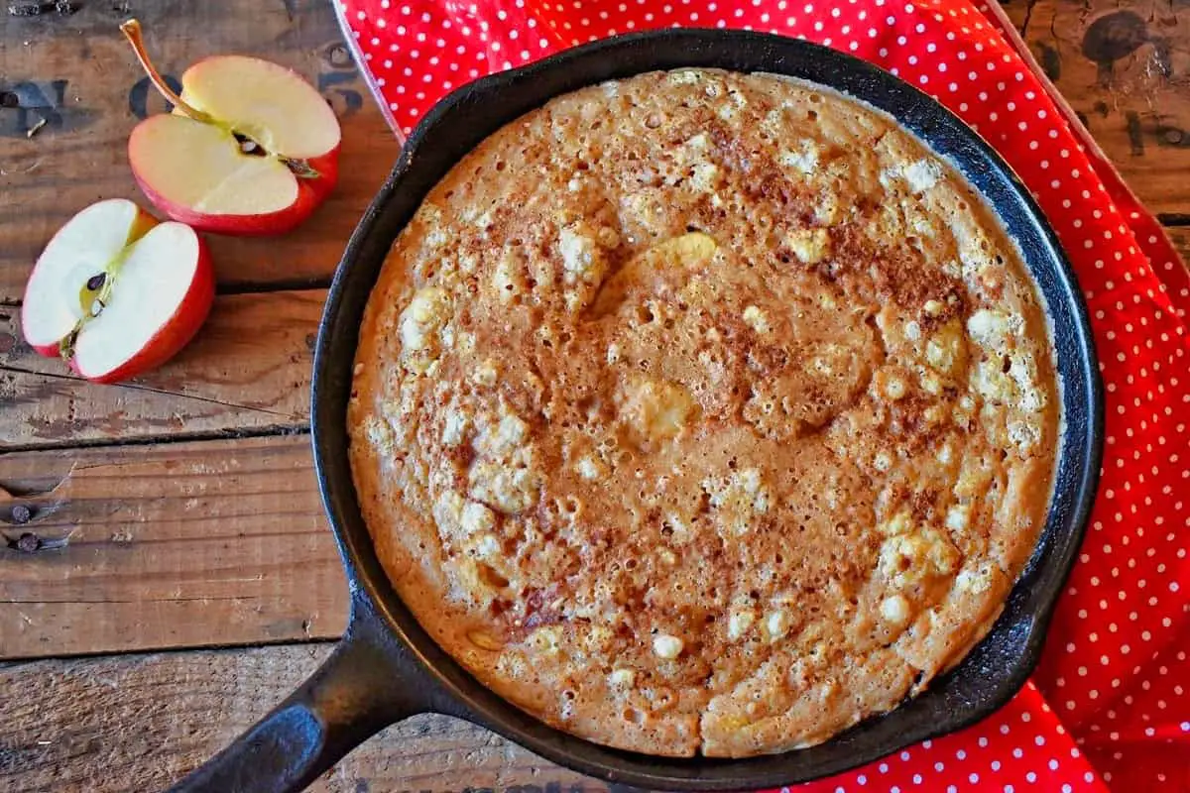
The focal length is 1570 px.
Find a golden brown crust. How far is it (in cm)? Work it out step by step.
Location: (706, 412)
Endpoints: (358, 385), (1058, 441)
Size in pixels = sqrt((1058 - 358)**2 + (441 - 385)**2) = 702 px
Real size ~ 22.2 cm
Depth = focal length * real size / size in pixels = 1570 * 22.2 / 702 = 49.6 cm
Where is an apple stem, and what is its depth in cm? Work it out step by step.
Location: (155, 75)
Endpoints: (121, 24), (207, 123)
Size in pixels = sqrt((207 - 121)**2 + (123 - 24)**2) = 131 px
Real size ~ 4.6 cm
Depth = focal length * real size / size in pixels = 1570 * 4.6 / 131 = 55.1 cm
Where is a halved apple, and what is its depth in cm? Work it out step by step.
Location: (236, 147)
Endpoints: (138, 125), (338, 170)
Size in pixels = sqrt((338 - 138)**2 + (170 - 125)**2) = 205 px
Real size ~ 7.3 cm
Depth = focal length * real size / size in pixels = 1570 * 7.3 / 205 = 55.9 cm
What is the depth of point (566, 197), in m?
0.509
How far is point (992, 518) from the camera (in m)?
0.499
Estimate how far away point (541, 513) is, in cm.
49.5
